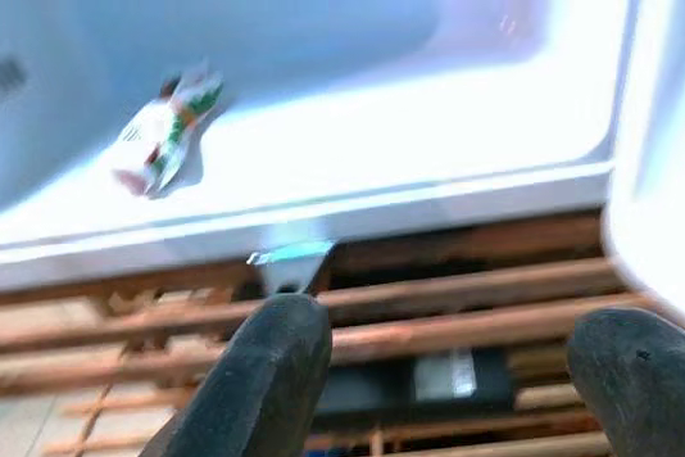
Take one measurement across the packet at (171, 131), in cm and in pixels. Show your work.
Real size ≈ 3.6 cm
Opposite edges: (141, 108), (189, 145)
Apparent size = √((189 − 141)² + (145 − 108)²) = 61 px
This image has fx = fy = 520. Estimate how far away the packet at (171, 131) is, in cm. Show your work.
Distance = focal length × real size ÷ apparent size = 520 × 3.6 ÷ 61 = 30.7 cm
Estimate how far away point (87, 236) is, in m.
0.275
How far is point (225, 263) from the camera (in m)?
0.286
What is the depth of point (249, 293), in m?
0.303
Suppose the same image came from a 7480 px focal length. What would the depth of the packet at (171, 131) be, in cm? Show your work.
Distance = focal length × real size ÷ apparent size = 7480 × 3.6 ÷ 61 = 441.4 cm
